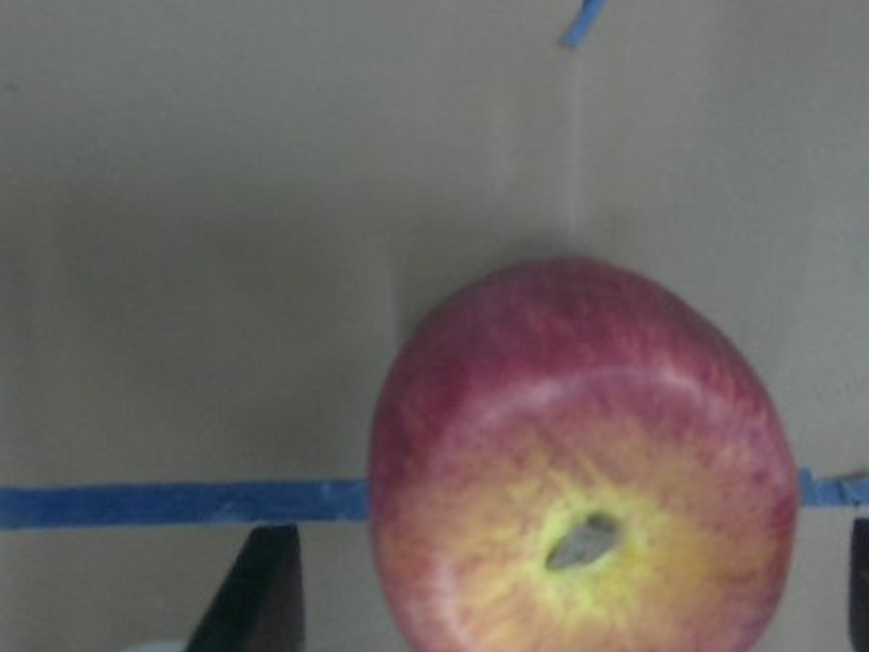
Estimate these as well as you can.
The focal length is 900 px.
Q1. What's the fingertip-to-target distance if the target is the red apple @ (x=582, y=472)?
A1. 1.4 inches.

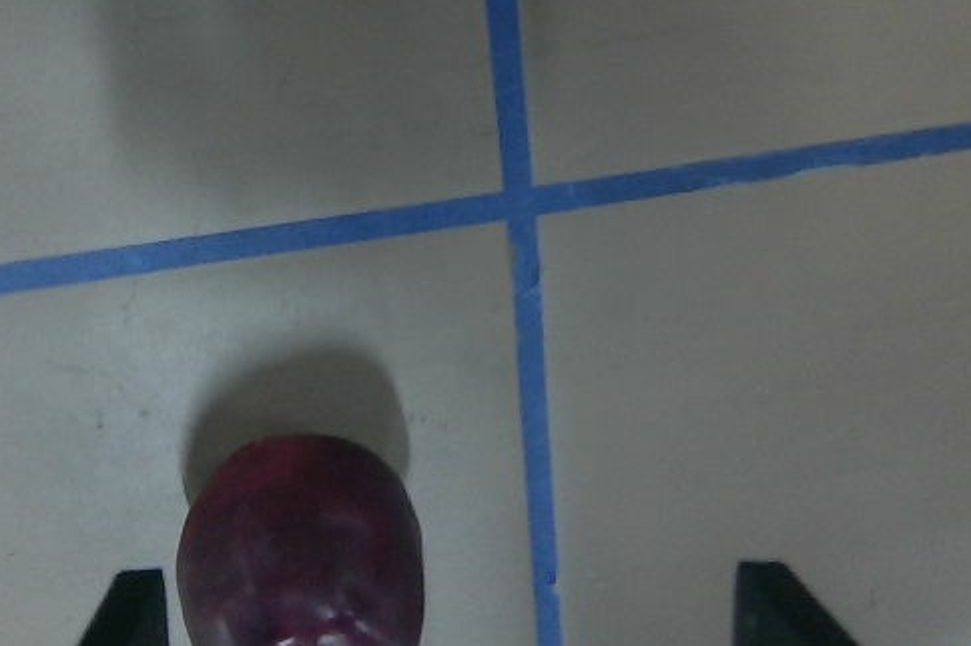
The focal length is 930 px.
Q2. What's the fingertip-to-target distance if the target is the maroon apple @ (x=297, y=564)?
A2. 4.2 inches.

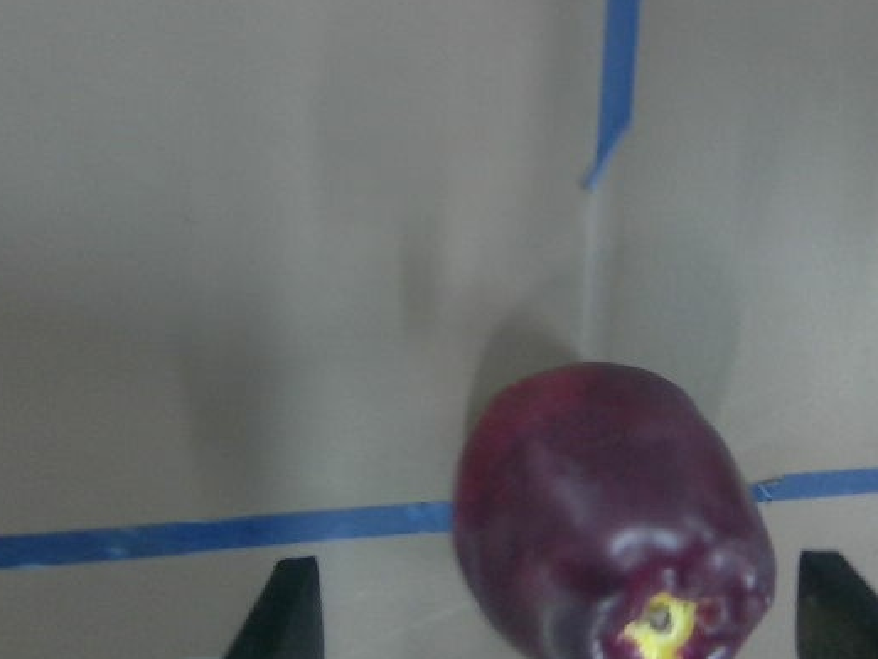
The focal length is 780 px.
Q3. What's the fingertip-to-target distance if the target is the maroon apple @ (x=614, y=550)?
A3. 0.9 inches.

